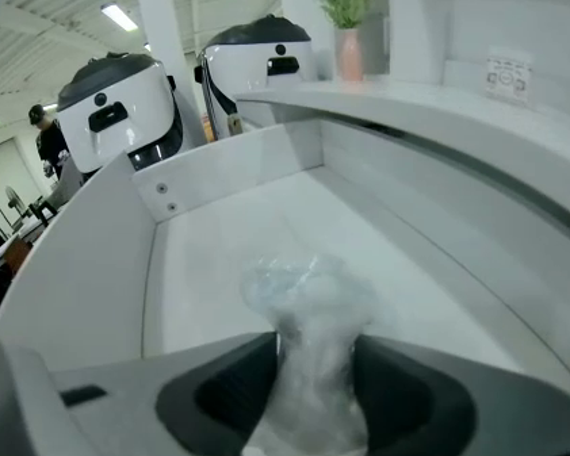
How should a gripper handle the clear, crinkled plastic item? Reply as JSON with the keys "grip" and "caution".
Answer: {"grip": "gentle pinch with both fingers", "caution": "move slowly so the thin plastic doesn't slip or tear"}
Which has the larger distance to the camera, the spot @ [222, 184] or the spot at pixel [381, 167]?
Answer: The spot @ [222, 184].
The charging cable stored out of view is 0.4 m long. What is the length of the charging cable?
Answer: 0.4 m
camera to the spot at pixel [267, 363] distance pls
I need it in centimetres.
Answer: 9.2 cm.
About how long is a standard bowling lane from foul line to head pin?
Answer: About 18 metres (60 feet)
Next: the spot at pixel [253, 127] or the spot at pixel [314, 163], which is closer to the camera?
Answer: The spot at pixel [314, 163].
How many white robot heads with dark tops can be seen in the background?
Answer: Two
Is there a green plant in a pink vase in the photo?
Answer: Yes, a green plant stands in a pink vase on the ledge.
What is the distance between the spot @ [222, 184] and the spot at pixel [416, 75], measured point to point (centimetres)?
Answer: 57.1 cm.
